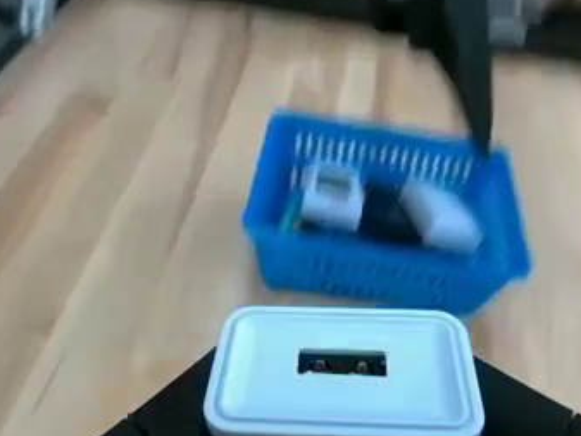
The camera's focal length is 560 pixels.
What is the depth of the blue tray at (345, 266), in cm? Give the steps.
Physical span ≈ 15.3 cm
Opposite edges: (250, 195), (523, 235)
Span in pixels = √((523 - 250)² + (235 - 195)²) = 276 px
Distance from the camera = focal length · physical span / span in pixels = 560 · 15.3 / 276 = 31.0 cm
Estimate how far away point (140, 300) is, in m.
0.323
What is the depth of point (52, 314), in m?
0.311
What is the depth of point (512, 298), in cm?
35.4
